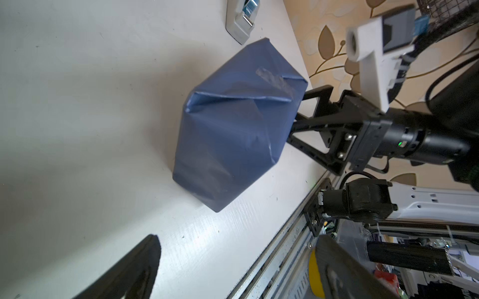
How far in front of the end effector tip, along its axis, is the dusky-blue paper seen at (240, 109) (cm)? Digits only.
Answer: 5.4
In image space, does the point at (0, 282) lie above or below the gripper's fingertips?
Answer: below
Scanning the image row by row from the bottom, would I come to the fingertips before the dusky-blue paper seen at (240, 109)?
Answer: yes
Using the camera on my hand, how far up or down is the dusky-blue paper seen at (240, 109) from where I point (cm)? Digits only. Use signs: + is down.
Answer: -5.9
